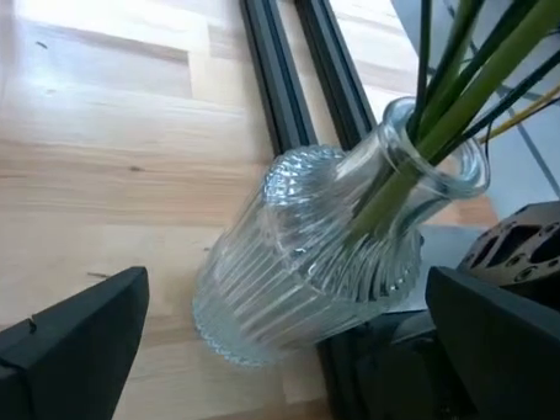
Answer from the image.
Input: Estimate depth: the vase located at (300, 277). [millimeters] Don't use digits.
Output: One hundred nineteen millimetres.
